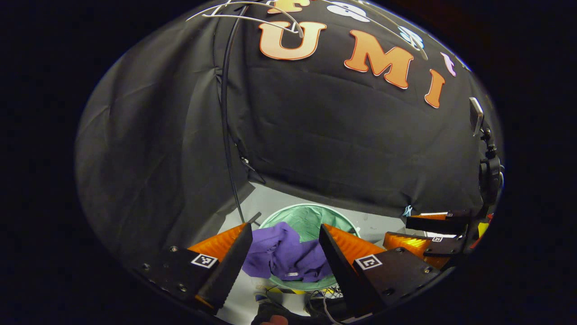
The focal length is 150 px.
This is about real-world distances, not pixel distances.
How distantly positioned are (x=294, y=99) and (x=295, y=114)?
7.8 cm

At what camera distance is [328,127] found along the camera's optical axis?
0.61 m

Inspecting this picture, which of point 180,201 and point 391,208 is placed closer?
point 180,201

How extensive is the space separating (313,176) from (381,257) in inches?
29.97

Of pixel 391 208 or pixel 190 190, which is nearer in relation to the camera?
pixel 190 190

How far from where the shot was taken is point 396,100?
1.418ft

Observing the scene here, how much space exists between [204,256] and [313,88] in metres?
0.64

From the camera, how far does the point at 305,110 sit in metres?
0.58

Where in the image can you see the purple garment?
[281, 255]

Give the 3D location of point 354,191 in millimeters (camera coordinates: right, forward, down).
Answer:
(419, 827, 192)

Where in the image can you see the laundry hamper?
[336, 215]

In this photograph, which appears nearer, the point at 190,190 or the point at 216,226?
the point at 190,190

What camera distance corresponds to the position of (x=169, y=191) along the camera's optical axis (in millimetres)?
456

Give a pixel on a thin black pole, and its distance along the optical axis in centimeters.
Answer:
(225, 122), 31.8 centimeters

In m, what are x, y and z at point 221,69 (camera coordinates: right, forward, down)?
(-0.328, 0.503, -0.534)

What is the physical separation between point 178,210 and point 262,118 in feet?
2.14

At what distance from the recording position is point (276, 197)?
0.90m

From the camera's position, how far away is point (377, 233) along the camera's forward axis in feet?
2.54

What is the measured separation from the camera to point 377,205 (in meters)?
0.88

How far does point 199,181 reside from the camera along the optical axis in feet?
2.02
